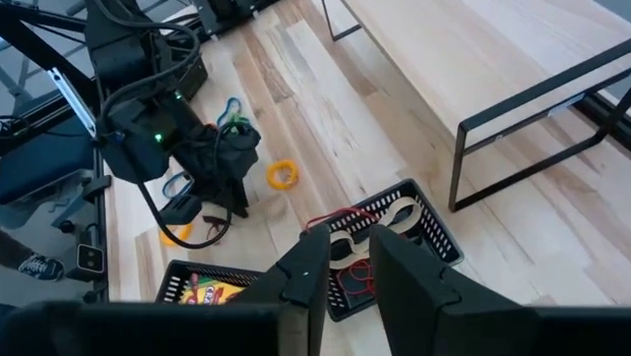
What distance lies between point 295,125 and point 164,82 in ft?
0.752

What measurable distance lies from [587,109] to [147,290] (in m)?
0.659

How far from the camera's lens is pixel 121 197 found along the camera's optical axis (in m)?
0.598

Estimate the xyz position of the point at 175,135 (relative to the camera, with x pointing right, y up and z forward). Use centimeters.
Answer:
(-17.2, 5.2, 40.6)

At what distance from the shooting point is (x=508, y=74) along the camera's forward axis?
1.037ft

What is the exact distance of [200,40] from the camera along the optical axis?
0.745 metres

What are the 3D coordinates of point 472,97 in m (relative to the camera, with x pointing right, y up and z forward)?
(0.152, 0.078, 0.316)

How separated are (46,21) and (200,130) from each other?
1.502 feet

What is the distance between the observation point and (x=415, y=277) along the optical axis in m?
0.068

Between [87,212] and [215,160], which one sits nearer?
[215,160]

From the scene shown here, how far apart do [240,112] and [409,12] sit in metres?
0.344

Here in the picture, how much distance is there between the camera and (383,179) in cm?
46.7

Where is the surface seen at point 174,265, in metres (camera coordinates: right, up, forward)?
(-0.188, -0.117, 0.437)

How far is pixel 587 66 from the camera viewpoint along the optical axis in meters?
0.262

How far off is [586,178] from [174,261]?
52.6 centimetres

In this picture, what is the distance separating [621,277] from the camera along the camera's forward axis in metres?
0.337

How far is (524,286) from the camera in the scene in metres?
0.358

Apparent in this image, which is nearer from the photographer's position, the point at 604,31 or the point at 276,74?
the point at 604,31

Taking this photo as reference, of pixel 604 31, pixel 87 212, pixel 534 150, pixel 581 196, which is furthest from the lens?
pixel 87 212

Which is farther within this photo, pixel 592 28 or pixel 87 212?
pixel 87 212

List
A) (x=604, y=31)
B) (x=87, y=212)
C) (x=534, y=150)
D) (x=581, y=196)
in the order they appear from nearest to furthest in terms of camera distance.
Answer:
(x=604, y=31), (x=581, y=196), (x=534, y=150), (x=87, y=212)

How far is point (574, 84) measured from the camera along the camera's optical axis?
0.270m

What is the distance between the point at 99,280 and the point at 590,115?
2.443 feet
